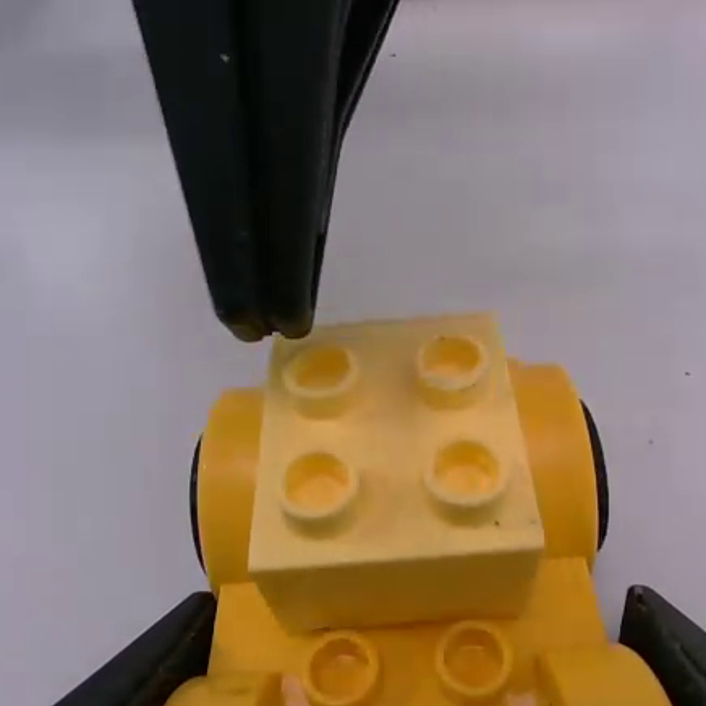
### Held up as a printed transparency and seen from its printed side, which side of the yellow car would the pale yellow block located at (x=394, y=557) be on, left or right? Answer in JSON.
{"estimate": "left"}

### If columns are counted from the image's right edge, is the pale yellow block located at (x=394, y=557)'s column number minus the yellow car's positive or negative? Answer in JSON.
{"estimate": "positive"}

